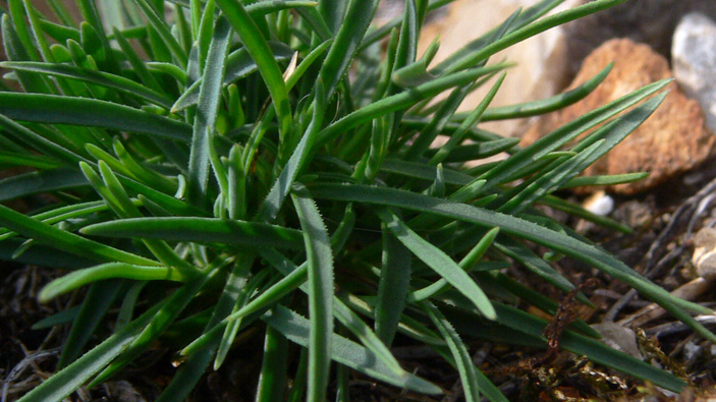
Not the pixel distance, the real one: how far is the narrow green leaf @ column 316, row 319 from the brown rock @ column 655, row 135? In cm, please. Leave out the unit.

7.9

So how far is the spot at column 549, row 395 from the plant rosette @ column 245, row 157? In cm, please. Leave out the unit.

4.9

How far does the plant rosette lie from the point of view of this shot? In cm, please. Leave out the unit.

12.1

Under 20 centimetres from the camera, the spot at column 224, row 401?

Yep.

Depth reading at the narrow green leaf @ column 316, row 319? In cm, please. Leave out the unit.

10.4

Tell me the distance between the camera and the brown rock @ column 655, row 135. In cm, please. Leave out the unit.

15.5

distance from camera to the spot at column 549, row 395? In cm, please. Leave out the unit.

12.3

